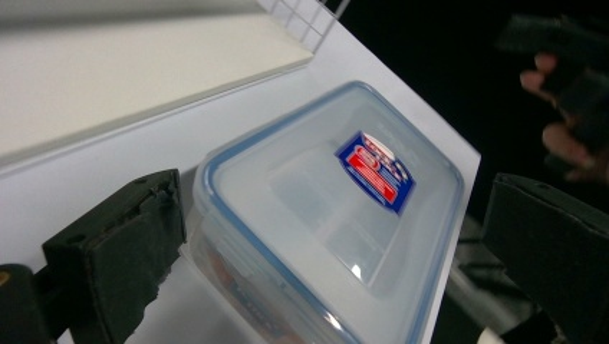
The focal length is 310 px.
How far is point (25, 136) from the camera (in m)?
0.157
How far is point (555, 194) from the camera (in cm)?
7.3
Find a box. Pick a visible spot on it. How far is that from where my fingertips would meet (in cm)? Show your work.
Where the fingertips would meet: at (332, 177), depth ≈ 11.2 cm
Box: at (326, 194), depth ≈ 15.9 cm
Forward = object depth - fingertip depth = 15.9 - 11.2 = 4.7 cm
Right of the fingertips ≈ 0.1 cm
Down from the fingertips ≈ 0.9 cm
Total distance = √(forward² + right² + down²) = √(4.7² + 0.1² + 0.9²) = 4.8 cm
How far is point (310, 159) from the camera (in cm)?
16.9
